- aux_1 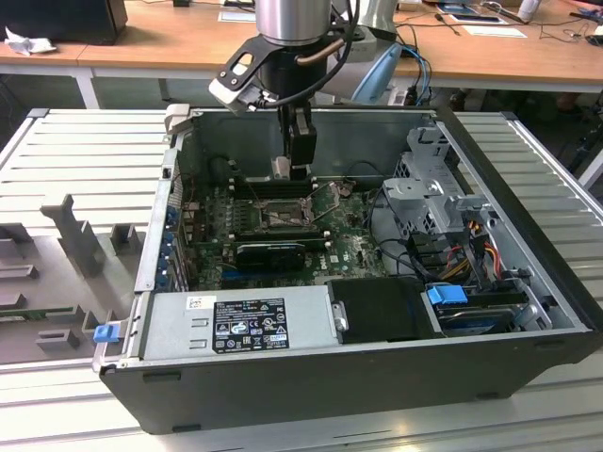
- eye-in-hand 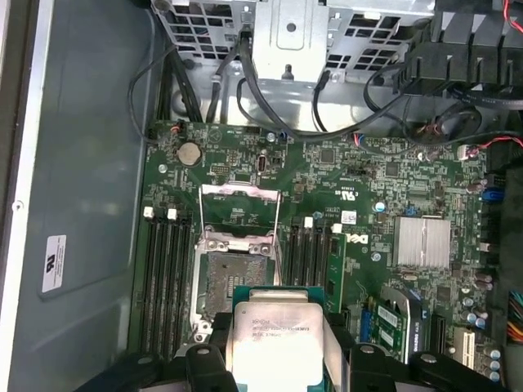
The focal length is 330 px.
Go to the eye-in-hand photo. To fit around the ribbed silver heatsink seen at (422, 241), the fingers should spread 0.047m.
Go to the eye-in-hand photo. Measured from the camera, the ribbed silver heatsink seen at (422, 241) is 0.274m away.
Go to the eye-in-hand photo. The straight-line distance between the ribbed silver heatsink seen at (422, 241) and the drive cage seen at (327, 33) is 0.184m.
